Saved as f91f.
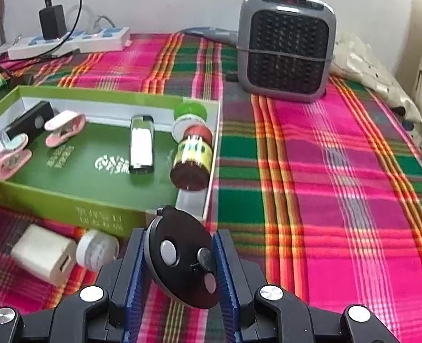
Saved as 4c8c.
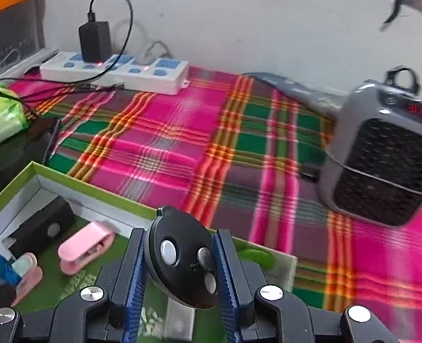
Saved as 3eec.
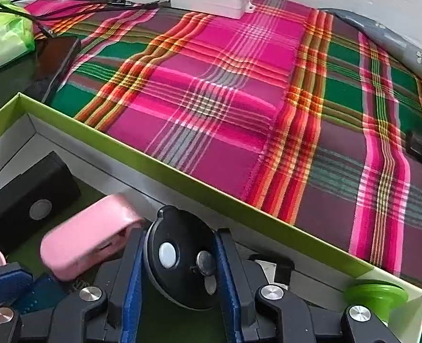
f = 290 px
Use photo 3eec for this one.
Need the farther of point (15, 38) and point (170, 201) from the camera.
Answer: point (15, 38)
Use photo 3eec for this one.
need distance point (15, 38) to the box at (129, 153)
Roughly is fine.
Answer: about 18 cm
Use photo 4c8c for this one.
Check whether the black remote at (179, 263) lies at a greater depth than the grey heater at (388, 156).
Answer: nope
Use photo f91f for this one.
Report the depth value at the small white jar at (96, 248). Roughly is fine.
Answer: about 16 cm
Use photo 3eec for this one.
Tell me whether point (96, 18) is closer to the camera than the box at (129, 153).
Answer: nope
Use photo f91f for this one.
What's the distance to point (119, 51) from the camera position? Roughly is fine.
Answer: about 47 cm
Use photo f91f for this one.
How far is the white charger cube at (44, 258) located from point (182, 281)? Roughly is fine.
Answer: about 11 cm
